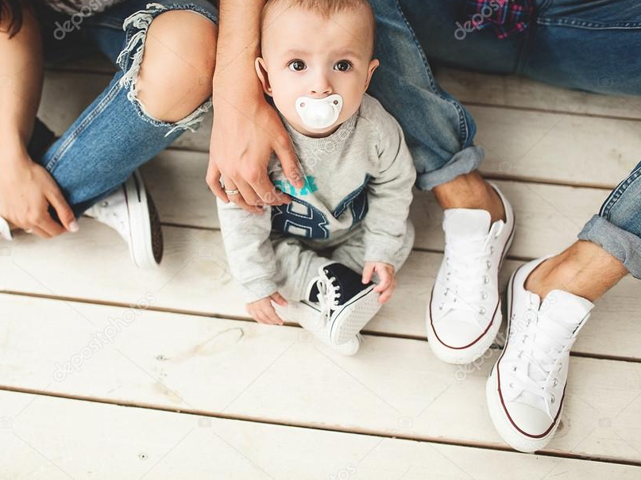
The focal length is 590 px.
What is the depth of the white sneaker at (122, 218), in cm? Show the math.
Opposite edges: (105, 196), (159, 264)
Actual size parallel to the image plane ≈ 14.2 cm
Size in the image = √((159 − 105)² + (264 − 196)²) = 87 px
Distance = focal length × actual size ÷ size in the image = 590 × 14.2 ÷ 87 = 96.3 cm
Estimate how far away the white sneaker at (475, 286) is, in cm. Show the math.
Opposite edges: (491, 184), (459, 365)
Actual size parallel to the image plane ≈ 28.6 cm
Size in the image = √((491 − 459)² + (365 − 184)²) = 184 px
Distance = focal length × actual size ÷ size in the image = 590 × 28.6 ÷ 184 = 91.7 cm
